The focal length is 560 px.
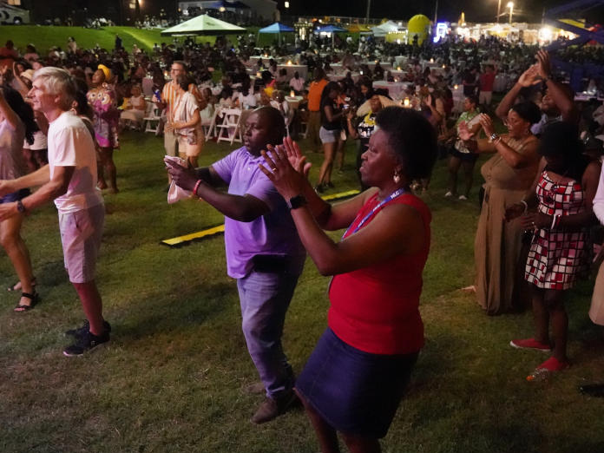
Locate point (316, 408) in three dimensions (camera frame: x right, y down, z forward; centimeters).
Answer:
(6, 76, 234)

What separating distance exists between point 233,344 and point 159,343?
1.90 ft

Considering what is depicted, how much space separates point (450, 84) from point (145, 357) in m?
17.4

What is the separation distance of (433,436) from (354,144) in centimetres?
1036

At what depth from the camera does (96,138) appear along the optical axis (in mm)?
8133

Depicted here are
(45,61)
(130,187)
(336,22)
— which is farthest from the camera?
(336,22)

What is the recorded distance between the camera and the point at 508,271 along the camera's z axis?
187 inches

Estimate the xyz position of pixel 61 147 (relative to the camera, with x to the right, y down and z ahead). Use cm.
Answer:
(-151, -50, 350)

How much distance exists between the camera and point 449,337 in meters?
4.49

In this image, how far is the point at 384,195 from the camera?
6.93ft

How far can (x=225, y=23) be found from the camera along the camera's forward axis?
18.3 metres

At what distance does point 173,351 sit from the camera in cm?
419

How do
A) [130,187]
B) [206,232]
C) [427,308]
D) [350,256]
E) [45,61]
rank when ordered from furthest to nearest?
1. [45,61]
2. [130,187]
3. [206,232]
4. [427,308]
5. [350,256]

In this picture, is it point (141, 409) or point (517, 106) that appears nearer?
point (141, 409)

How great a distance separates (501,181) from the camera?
4412mm

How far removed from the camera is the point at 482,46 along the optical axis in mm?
43290

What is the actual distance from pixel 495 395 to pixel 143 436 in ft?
7.38

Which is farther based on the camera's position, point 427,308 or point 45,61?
point 45,61

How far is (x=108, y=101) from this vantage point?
803 centimetres

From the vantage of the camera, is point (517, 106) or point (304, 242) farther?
point (517, 106)

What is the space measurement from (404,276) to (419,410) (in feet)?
5.82

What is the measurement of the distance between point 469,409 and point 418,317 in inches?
61.9

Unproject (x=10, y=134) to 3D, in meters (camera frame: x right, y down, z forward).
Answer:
(-2.81, -0.88, 5.37)
